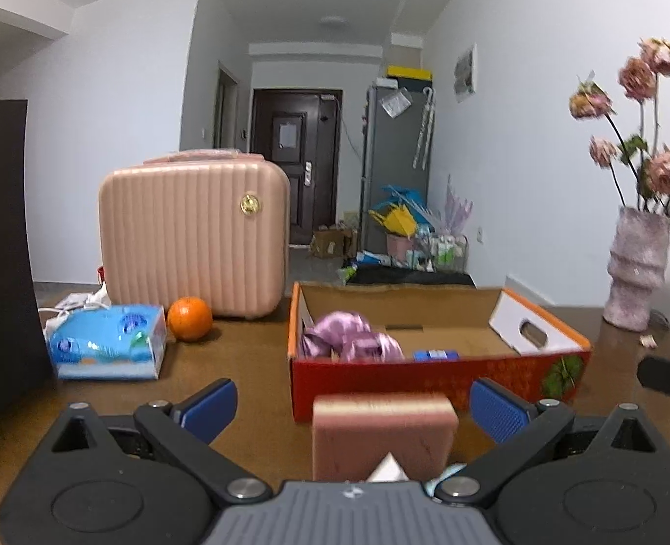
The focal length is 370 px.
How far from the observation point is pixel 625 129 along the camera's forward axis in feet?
2.45

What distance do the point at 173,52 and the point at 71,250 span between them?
6.011 feet

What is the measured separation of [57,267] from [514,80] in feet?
11.95

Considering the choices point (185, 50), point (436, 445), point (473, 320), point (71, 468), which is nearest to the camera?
point (71, 468)

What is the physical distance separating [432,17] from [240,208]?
10.679ft

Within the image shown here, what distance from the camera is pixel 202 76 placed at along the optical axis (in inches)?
102.97

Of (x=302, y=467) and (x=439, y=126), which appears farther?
(x=439, y=126)

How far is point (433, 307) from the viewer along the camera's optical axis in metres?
0.53

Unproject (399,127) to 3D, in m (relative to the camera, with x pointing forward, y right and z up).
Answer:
(2.851, 0.523, 1.214)

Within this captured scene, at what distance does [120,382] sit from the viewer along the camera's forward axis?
348mm

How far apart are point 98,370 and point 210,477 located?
1.219ft

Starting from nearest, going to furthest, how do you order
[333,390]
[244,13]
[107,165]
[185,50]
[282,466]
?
[282,466], [333,390], [185,50], [107,165], [244,13]

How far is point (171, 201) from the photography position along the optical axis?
47.9 cm

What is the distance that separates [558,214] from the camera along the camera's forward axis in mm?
1147

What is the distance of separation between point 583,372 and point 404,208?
8.015 ft

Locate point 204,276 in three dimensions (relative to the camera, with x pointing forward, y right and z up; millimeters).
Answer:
(510, -190, -5)

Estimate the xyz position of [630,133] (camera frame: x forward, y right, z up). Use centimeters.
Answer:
(72.4, 82.0, 40.8)

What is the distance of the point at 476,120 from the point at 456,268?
0.90m

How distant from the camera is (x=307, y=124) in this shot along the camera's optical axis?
4.47 m

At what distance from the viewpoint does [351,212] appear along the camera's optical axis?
186.46 inches

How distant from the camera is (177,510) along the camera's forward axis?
1.88 inches

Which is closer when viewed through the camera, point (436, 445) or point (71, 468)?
point (71, 468)

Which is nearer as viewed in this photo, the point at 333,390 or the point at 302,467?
the point at 302,467
